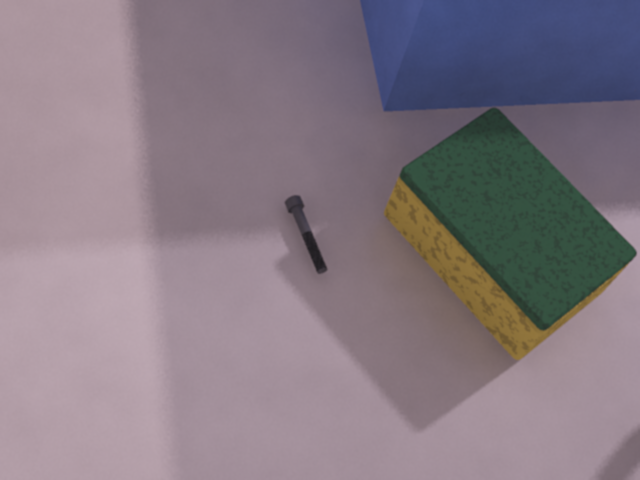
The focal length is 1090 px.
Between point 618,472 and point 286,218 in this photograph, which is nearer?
point 618,472

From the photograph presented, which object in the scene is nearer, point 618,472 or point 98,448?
point 98,448

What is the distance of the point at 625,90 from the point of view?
529 mm

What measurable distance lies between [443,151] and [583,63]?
0.09 meters

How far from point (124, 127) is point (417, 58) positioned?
13.3cm

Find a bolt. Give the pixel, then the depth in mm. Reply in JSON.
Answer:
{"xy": [305, 231], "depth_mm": 470}

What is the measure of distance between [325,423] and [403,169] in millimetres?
109

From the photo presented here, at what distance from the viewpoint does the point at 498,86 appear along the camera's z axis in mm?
509

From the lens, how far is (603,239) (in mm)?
452

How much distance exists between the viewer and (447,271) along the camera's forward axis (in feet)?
1.53

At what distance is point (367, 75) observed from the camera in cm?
52.1

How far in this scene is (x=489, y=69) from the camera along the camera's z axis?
495 millimetres

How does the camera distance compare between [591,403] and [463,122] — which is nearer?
[591,403]

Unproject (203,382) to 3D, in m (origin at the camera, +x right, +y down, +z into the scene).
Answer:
(-0.047, 0.057, 0.439)

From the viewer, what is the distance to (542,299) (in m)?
0.43

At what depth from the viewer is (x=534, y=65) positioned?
498mm

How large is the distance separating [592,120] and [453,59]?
0.09 meters

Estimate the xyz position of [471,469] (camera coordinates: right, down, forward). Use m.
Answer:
(0.061, 0.092, 0.439)
